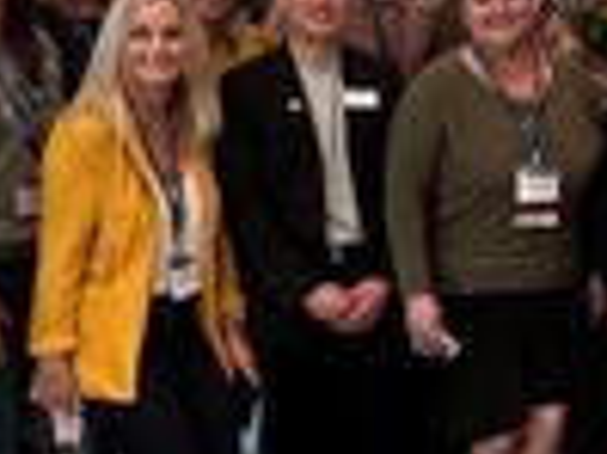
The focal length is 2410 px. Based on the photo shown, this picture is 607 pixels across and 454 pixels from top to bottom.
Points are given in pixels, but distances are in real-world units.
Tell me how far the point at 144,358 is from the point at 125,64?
0.46 metres

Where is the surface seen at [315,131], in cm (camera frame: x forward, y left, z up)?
(402, -2, 16)

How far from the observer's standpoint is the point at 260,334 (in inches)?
159

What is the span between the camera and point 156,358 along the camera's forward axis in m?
3.86

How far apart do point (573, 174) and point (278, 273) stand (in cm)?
52

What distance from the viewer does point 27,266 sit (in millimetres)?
3802

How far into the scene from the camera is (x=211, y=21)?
13.4 ft

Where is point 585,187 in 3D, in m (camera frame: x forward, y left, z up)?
(4.06, -0.48, 0.07)

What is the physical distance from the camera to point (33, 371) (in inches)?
150

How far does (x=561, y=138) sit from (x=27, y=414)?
3.21 feet

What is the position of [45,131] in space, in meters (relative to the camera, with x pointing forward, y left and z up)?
(3.80, 0.39, 0.15)

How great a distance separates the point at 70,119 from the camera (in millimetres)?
3719

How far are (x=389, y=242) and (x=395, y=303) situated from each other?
0.12 meters

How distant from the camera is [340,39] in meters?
4.16

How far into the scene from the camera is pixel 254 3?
183 inches

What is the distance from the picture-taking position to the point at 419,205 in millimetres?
4008
